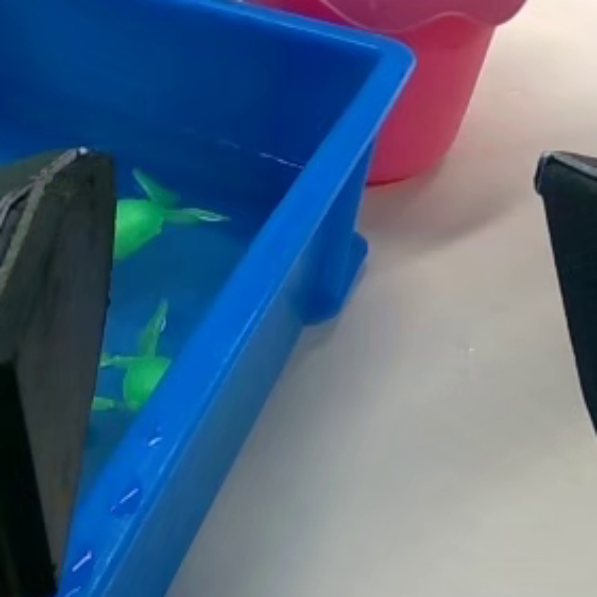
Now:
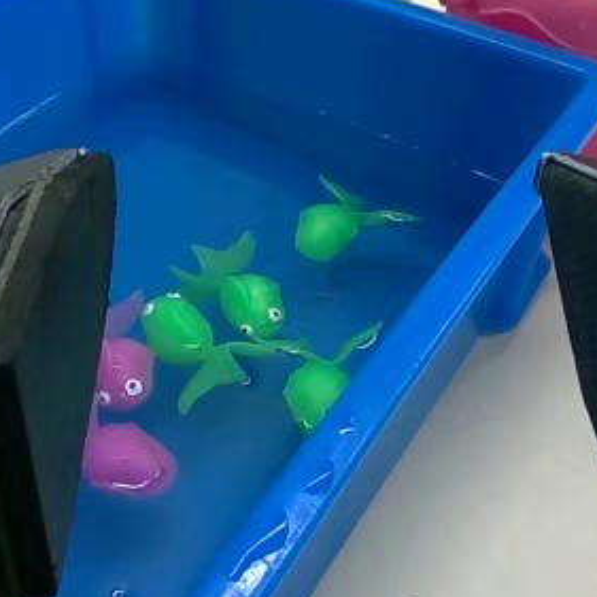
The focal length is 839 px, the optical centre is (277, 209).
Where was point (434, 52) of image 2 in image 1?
[227, 39]
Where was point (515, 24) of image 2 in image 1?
[308, 7]
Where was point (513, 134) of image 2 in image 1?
[315, 118]
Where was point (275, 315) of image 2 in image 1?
hidden
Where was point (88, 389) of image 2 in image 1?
on the gripper
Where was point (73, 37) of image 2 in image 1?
out of view
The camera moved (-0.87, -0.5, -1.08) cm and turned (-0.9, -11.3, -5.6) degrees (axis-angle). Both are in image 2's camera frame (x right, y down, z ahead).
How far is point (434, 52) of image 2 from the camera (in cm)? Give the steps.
Match in image 1: (227, 39)
Lens distortion: small
Corrected for the turn = (227, 39) rotated by (0.9, 11.3, 5.6) degrees = (411, 28)
Shift in y = 28 - 52 = -24 px
Pixels from centre = 28 - 209 = -181 px
Depth = (focal length · move down - pixels from centre · move ahead) / shift = (839 · (-0.5) - (-181) · (-1.08)) / (-24) = (-419.5 - 195.48) / (-24) = -614.98 / (-24) = 25.6 cm
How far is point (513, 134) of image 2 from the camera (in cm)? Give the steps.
Match in image 1: (315, 118)
Lens distortion: small
Corrected for the turn = (315, 118) rotated by (0.9, 11.3, 5.6) degrees = (494, 114)
Shift in y = 114 - 134 = -20 px
Pixels from centre = 114 - 209 = -95 px
Depth = (focal length · move down - pixels from centre · move ahead) / shift = (839 · (-0.5) - (-95) · (-1.08)) / (-20) = (-419.5 - 102.6) / (-20) = -522.1 / (-20) = 26.1 cm
